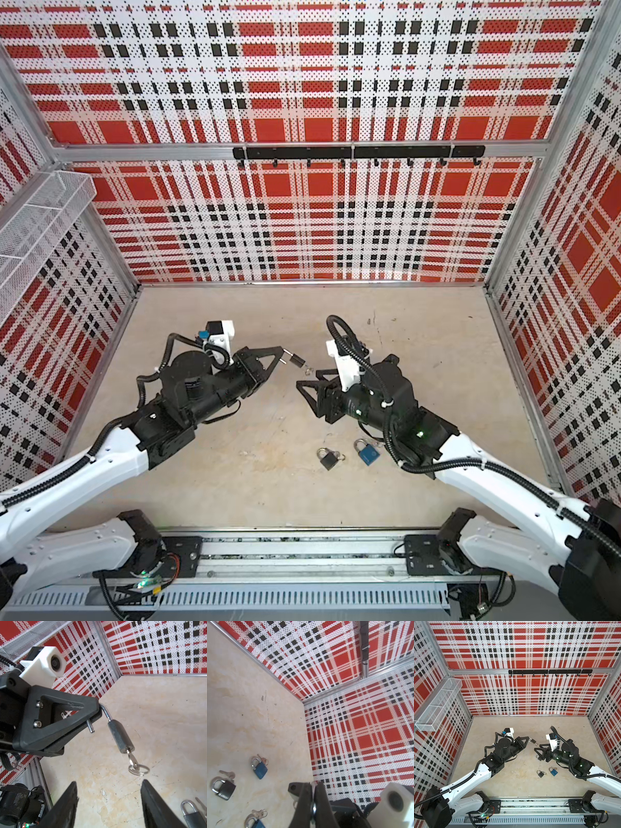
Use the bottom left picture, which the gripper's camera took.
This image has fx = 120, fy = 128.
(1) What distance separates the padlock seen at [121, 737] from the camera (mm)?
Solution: Estimated at 103 mm.
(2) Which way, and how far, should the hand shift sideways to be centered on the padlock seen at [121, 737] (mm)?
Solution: Roughly 13 mm to the right for the padlock seen at [121, 737].
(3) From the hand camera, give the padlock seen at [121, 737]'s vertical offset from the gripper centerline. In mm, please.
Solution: It's 29 mm up.
